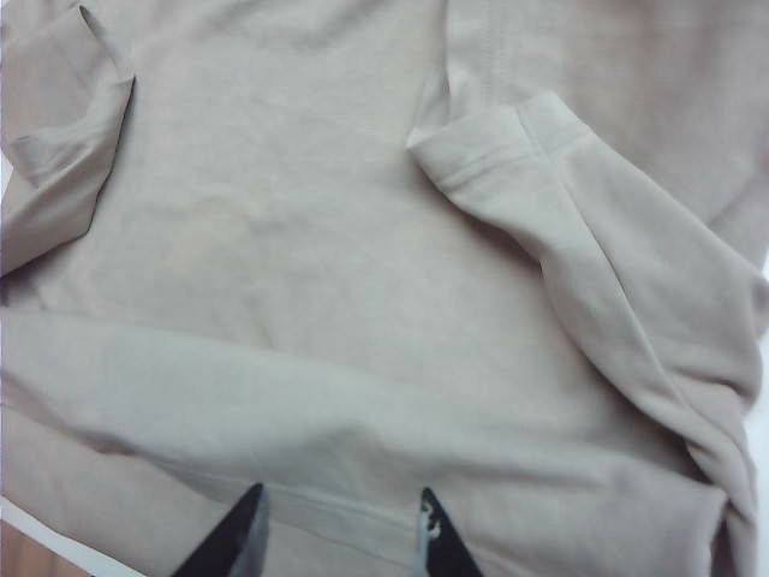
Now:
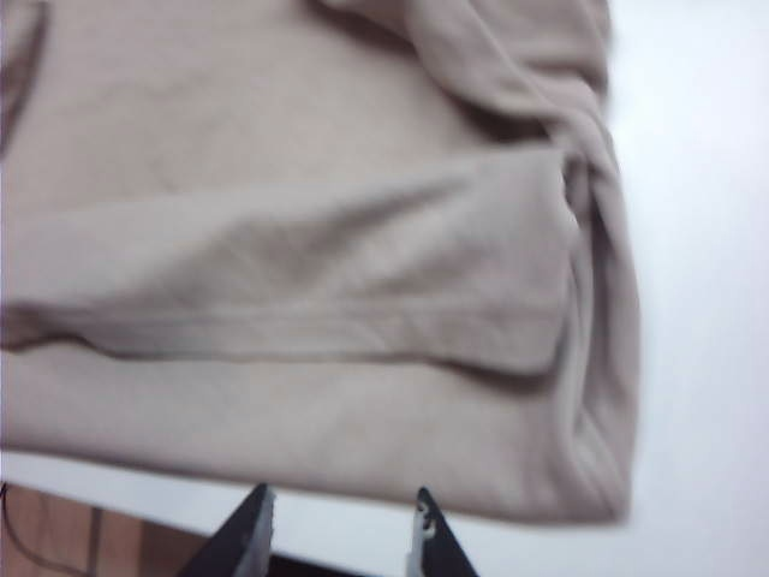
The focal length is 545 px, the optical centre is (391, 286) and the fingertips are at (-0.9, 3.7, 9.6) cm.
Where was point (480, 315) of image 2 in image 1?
out of view
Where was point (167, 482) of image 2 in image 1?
out of view
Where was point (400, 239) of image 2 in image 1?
[514, 508]
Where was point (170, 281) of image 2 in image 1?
[264, 459]
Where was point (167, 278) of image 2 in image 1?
[263, 456]
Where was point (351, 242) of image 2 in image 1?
[457, 482]
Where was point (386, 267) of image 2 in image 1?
[493, 526]
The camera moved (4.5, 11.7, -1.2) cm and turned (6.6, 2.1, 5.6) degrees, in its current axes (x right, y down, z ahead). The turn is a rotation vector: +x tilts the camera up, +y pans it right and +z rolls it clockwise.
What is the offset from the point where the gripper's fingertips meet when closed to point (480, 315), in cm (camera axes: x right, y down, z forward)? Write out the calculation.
Same point in image 1: out of view, so can't triangulate
Estimated depth ≈ 20.1 cm
Right of the camera = (x - centre x) × depth / focal length = (480 - 391) × 20.1 / 545 = 3.3 cm
Down from the camera = (y - centre y) × depth / focal length = (315 - 286) × 20.1 / 545 = 1.1 cm
Offset = (right, down, depth) - fingertips = (3.3, 1.1, 20.1) - (-0.9, 3.7, 9.6) = (4.2, -2.6, 10.5) cm
Between the fingers? no
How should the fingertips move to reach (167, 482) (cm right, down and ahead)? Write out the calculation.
Same point in image 1: out of view, so can't triangulate
Estimated depth ≈ 27.8 cm
Right of the camera ≈ -11.3 cm
Down from the camera ≈ 9.9 cm
Offset = (right, down, depth) - fingertips = (-11.3, 9.9, 27.8) - (-0.9, 3.7, 9.6) = (-10.4, 6.2, 18.2) cm
Between the fingers? no
